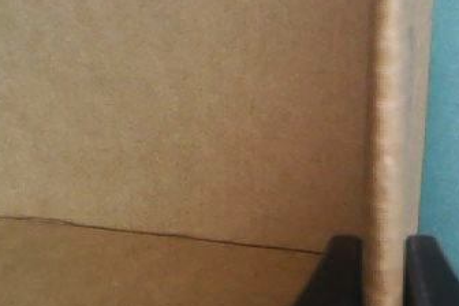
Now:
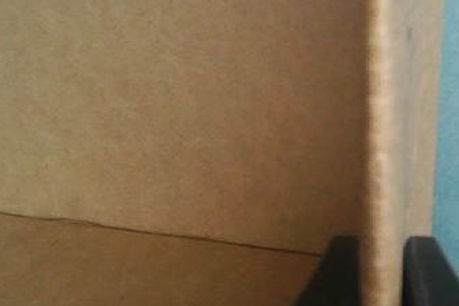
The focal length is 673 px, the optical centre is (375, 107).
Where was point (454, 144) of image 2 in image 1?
[454, 172]
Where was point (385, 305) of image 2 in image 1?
moved
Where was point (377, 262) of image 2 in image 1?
moved
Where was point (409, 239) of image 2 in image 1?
on the gripper
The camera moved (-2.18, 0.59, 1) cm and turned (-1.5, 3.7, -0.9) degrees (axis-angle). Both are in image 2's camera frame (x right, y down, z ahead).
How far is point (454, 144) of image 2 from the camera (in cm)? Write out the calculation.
Same point in image 1: (454, 172)
Lens distortion: small
Without the rotation = (454, 172) rotated by (1.5, -3.7, 0.9) degrees = (409, 155)
Parallax in x = 409 − 454 = -45 px
Pixels from centre = 409 − 375 = 34 px
Depth = (focal length × move right − pixels from centre × move ahead) / parallax = (673 × (-2.18) − 34 × 1) / (-45) = (-1467.14 − 34) / (-45) = -1501.14 / (-45) = 33.4 cm
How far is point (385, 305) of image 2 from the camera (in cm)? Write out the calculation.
Same point in image 1: it moved, so can't triangulate
Estimated depth ≈ 9.6 cm
